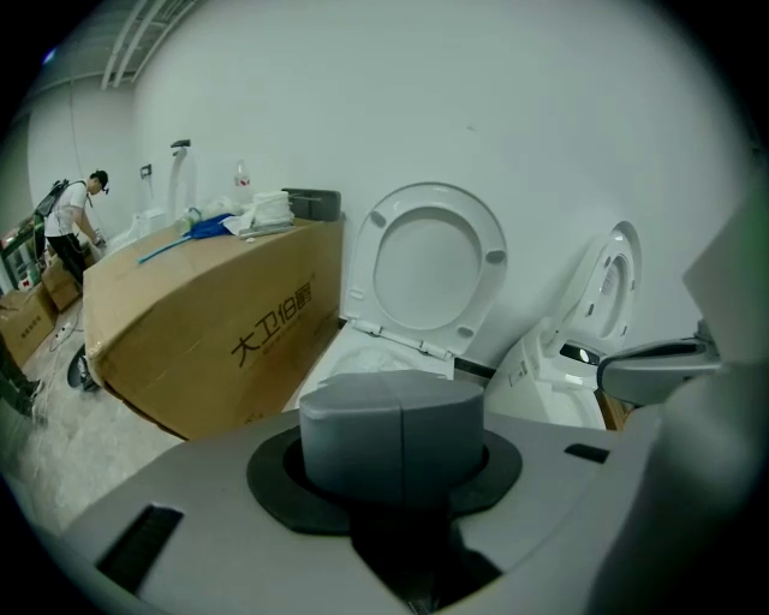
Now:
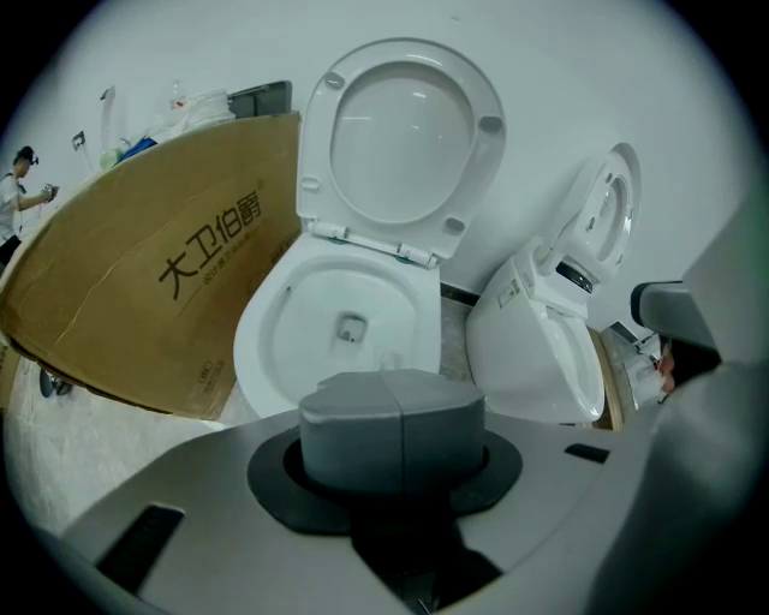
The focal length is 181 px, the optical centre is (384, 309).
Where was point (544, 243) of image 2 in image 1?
[550, 326]
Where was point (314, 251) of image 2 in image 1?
[354, 342]
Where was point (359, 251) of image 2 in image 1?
[390, 344]
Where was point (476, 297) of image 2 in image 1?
[492, 371]
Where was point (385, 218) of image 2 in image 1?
[411, 323]
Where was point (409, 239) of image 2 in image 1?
[429, 339]
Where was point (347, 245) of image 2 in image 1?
[381, 338]
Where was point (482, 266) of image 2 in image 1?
[497, 344]
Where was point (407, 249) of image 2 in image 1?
[428, 346]
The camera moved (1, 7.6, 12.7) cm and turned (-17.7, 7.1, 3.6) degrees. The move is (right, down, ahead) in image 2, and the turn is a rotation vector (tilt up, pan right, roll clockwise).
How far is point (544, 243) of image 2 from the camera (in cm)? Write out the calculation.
Same point in image 1: (550, 326)
Lens distortion: too large to triangulate
Estimated depth ≈ 45.4 cm
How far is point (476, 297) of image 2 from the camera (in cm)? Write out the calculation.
Same point in image 1: (492, 371)
Lens distortion: too large to triangulate
Estimated depth ≈ 90.5 cm
